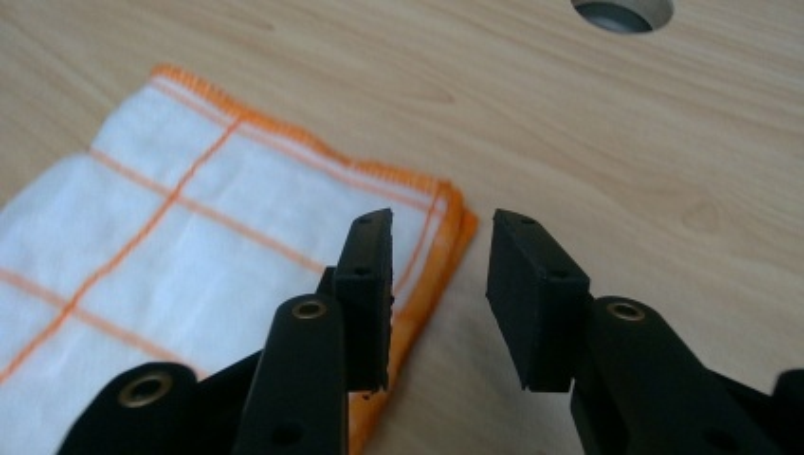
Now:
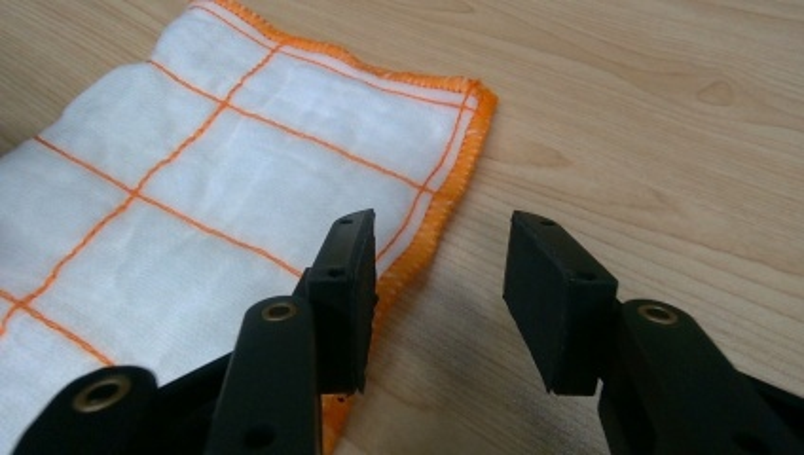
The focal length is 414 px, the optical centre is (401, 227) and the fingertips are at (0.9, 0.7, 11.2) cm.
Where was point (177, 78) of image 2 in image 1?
[119, 169]
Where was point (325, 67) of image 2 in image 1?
[287, 151]
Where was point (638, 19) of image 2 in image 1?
[623, 120]
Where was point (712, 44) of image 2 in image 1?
[698, 155]
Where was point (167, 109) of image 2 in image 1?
[108, 205]
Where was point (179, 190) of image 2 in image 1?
[120, 305]
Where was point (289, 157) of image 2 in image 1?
[245, 268]
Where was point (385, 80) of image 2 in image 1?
[352, 170]
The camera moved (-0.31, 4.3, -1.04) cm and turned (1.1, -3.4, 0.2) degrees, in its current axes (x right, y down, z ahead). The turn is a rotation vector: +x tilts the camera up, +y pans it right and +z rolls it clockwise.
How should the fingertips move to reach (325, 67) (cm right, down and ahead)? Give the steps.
Same point in image 1: (287, 151)
Lens distortion: small
Corrected for the turn = (287, 151) rotated by (-1.1, 3.4, -0.2) degrees = (313, 161)
Disparity in y = 161 - 67 = 94 px
Pixels from centre = 161 - 227 = -66 px
Depth = (focal length * move down - pixels from centre * move ahead) / disparity = (414 * 4.3 - (-66) * (-1.04)) / 94 = (1780.2 - 68.64) / 94 = 1711.56 / 94 = 18.2 cm
Right of the camera = (x - centre x) * depth / focal length = (325 - 401) * 18.2 / 414 = -3.3 cm
Down from the camera = (y - centre y) * depth / focal length = (67 - 227) * 18.2 / 414 = -7.0 cm
Offset = (right, down, depth) - fingertips = (-3.3, -7.0, 18.2) - (0.9, 0.7, 11.2) = (-4.2, -7.7, 7.0) cm
Between the fingers? no
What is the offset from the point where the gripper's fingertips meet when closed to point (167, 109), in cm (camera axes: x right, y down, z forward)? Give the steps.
Same point in image 1: (108, 205)
Lens distortion: small
Corrected for the turn = (108, 205) rotated by (-1.1, 3.4, -0.2) degrees = (144, 215)
Disparity in y = 215 - 109 = 106 px
Pixels from centre = 215 - 227 = -12 px
Depth = (focal length * move down - pixels from centre * move ahead) / disparity = (414 * 4.3 - (-12) * (-1.04)) / 106 = (1780.2 - 12.48) / 106 = 1767.72 / 106 = 16.7 cm
Right of the camera = (x - centre x) * depth / focal length = (167 - 401) * 16.7 / 414 = -9.4 cm
Down from the camera = (y - centre y) * depth / focal length = (109 - 227) * 16.7 / 414 = -4.8 cm
Offset = (right, down, depth) - fingertips = (-9.4, -4.8, 16.7) - (0.9, 0.7, 11.2) = (-10.3, -5.5, 5.5) cm
Between the fingers? no
